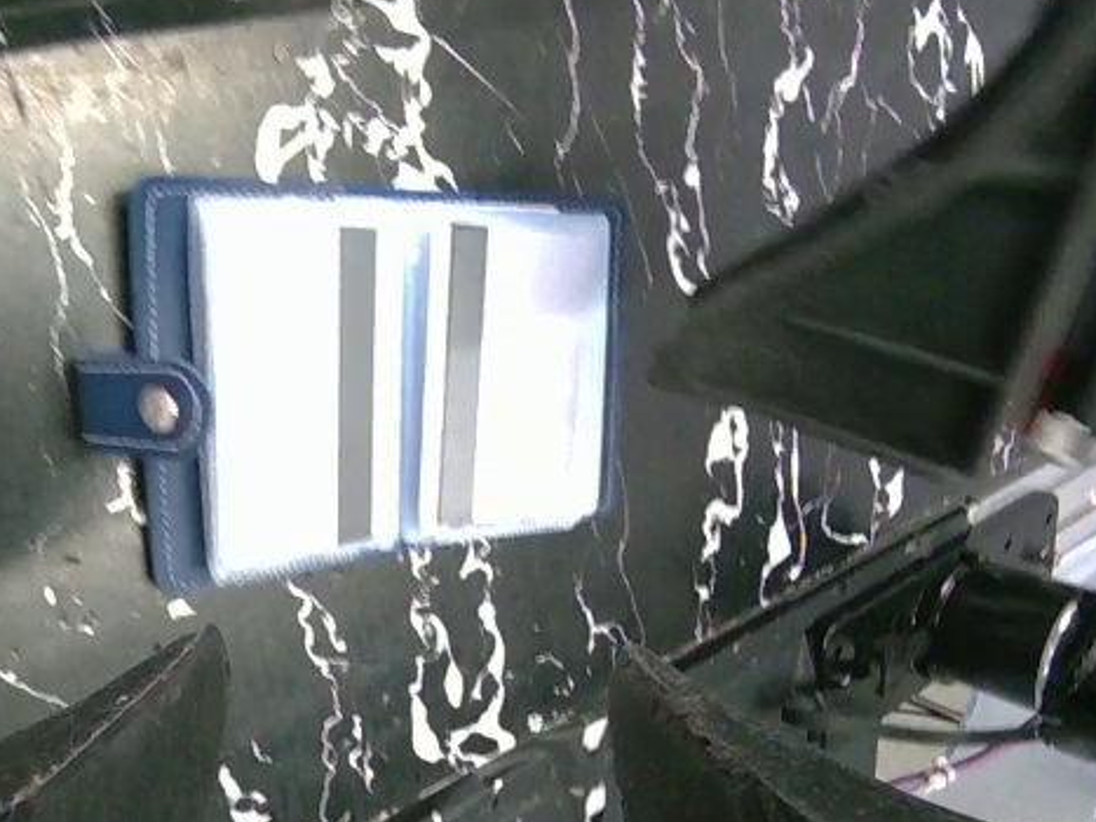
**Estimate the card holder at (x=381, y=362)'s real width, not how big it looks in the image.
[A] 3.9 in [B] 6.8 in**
[A] 3.9 in

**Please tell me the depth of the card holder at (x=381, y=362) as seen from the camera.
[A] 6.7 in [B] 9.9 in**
[B] 9.9 in

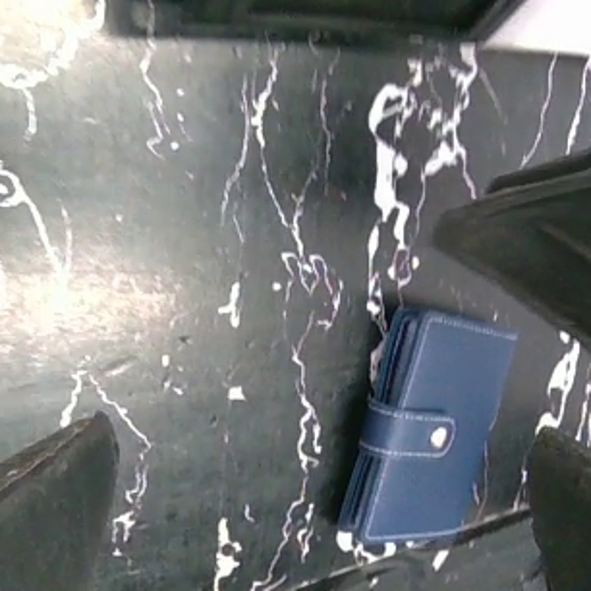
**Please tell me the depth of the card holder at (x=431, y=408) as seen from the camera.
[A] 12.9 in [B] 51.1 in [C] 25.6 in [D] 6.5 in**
[A] 12.9 in

